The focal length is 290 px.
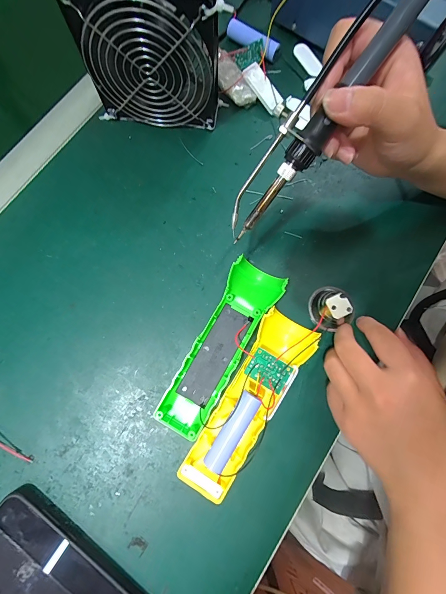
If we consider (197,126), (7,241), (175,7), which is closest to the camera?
(175,7)

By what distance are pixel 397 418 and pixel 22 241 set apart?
14.28 inches

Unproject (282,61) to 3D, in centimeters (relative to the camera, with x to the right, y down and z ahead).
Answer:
(7.1, -27.9, 33.9)

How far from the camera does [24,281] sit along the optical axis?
28.2cm

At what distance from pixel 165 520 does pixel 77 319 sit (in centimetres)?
19.5

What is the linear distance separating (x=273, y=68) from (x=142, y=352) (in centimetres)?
35.7

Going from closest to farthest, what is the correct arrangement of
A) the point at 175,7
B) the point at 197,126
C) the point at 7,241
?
the point at 175,7 < the point at 7,241 < the point at 197,126

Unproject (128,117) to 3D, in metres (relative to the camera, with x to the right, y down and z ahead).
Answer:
(-0.107, -0.202, 0.322)

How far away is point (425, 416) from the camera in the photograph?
0.19 m

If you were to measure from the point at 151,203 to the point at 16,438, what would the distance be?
0.836 ft

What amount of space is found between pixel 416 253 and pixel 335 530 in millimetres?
308

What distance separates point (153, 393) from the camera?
0.27m

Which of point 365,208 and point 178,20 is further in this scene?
point 365,208

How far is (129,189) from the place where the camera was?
308 millimetres

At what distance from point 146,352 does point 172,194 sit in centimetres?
16.9

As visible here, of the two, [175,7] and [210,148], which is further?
[210,148]

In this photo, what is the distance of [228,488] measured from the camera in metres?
0.24

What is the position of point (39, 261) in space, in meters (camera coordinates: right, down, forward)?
(-0.185, -0.036, 0.288)

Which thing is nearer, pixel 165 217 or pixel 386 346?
pixel 386 346

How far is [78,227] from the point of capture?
298 mm

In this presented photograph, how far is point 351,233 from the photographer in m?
0.30

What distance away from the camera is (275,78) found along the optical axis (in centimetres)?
33.0

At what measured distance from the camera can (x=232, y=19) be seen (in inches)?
13.27
